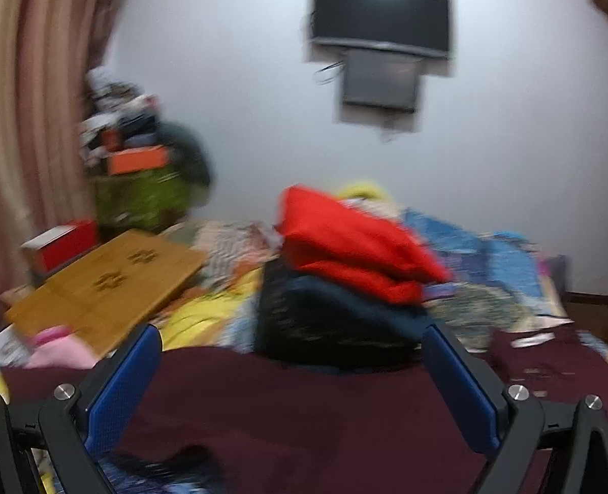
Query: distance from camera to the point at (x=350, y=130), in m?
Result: 1.50 metres.
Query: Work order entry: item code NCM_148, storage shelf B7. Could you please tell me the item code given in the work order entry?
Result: NCM_148
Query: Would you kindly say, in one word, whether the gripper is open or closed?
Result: Open
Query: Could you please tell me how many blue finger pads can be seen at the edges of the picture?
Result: Two blue pads
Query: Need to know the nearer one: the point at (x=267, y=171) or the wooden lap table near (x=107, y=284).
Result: The wooden lap table near (x=107, y=284).
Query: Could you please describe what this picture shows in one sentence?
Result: A gripper faces a cluttered room with piles of colourful clothes and fabric, a wooden board on the left, and a dark screen mounted on a pale wall.
